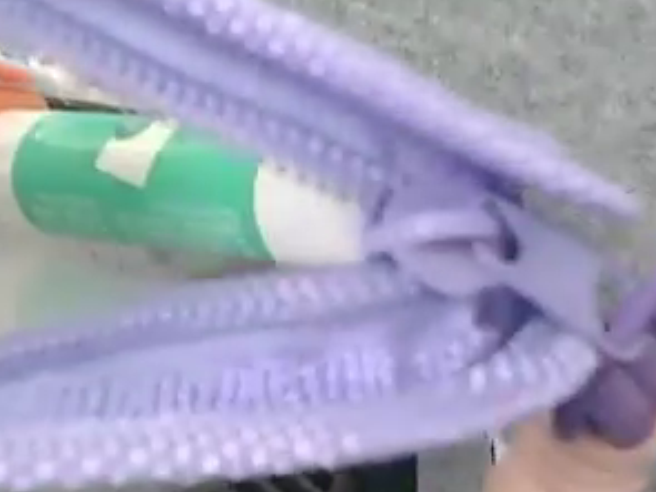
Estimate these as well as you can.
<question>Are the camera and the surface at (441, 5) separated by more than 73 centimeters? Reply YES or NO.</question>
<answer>NO</answer>
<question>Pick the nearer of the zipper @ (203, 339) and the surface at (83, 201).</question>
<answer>Going with the zipper @ (203, 339).</answer>
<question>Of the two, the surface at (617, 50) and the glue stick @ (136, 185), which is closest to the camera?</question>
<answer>Pretty sure it's the glue stick @ (136, 185).</answer>
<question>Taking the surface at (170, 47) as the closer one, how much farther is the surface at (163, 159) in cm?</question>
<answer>The gap is 5.4 centimeters.</answer>
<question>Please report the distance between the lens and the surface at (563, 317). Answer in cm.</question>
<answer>I'd say 9.0 centimeters.</answer>
